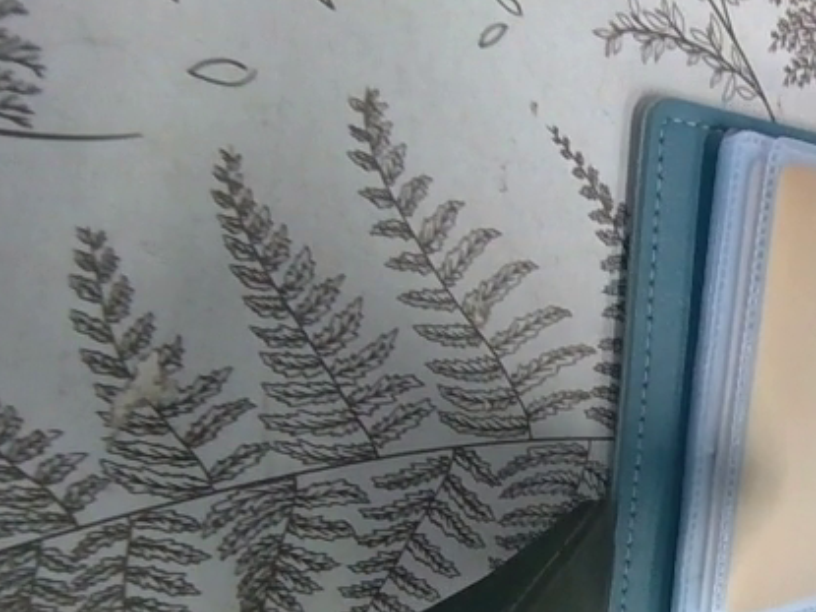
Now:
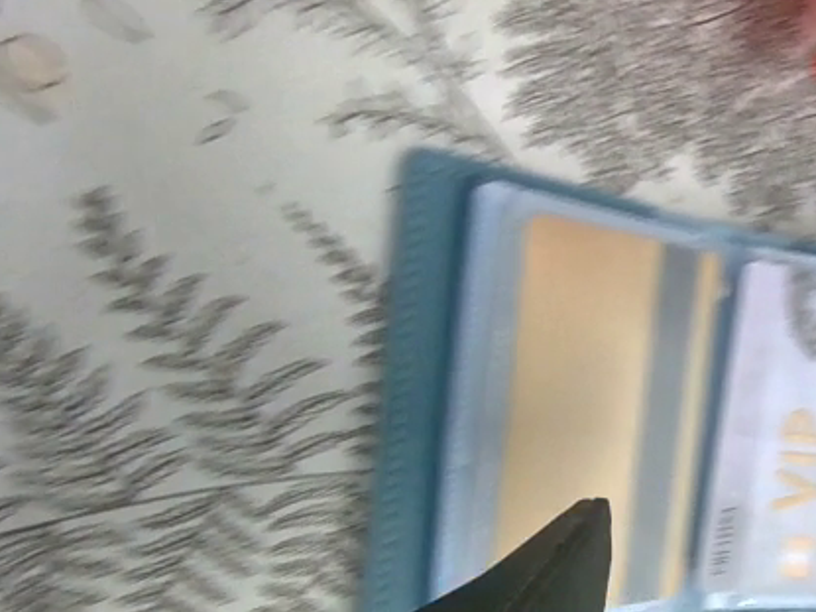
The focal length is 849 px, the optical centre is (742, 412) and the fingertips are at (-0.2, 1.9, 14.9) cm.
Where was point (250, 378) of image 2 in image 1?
[498, 324]
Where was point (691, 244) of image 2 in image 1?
out of view
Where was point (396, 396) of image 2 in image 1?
[637, 355]
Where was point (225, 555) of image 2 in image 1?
[455, 524]
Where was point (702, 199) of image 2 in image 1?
out of view
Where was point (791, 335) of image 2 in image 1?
out of view
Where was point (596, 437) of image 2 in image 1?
out of view
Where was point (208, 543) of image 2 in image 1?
[440, 509]
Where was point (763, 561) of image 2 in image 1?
out of view
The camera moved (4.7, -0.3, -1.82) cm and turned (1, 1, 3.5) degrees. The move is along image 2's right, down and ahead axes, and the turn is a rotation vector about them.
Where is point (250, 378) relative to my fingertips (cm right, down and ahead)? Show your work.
Same point in image 1: (498, 324)
Lens distortion: small
Corrected for the turn = (498, 324) rotated by (-1, -1, -3.5) degrees = (478, 354)
Parallax in x = 478 - 250 = 228 px
Pixels from centre = 478 - 742 = -264 px
Depth = (focal length * move right - pixels from centre * move ahead) / parallax = (849 * 4.7 - (-264) * (-1.82)) / 228 = (3990.3 - 480.48) / 228 = 3509.82 / 228 = 15.4 cm
Right of the camera = (x - centre x) * depth / focal length = (250 - 742) * 15.4 / 849 = -8.9 cm
Down from the camera = (y - centre y) * depth / focal length = (378 - 412) * 15.4 / 849 = -0.6 cm
From the fingertips = (right, down, depth) - fingertips = (-8.9, -0.6, 15.4) - (-0.2, 1.9, 14.9) = (-8.7, -2.5, 0.5) cm
Would closing now pinch that exact spot? no
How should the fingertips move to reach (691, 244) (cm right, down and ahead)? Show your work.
Same point in image 1: out of view, so can't triangulate
Estimated depth ≈ 20.3 cm
Right of the camera = (x - centre x) * depth / focal length = (691 - 742) * 20.3 / 849 = -1.2 cm
Down from the camera = (y - centre y) * depth / focal length = (244 - 412) * 20.3 / 849 = -4.0 cm
From the fingertips = (right, down, depth) - fingertips = (-1.2, -4.0, 20.3) - (-0.2, 1.9, 14.9) = (-1.0, -5.9, 5.4) cm
Would closing now pinch that exact spot? no
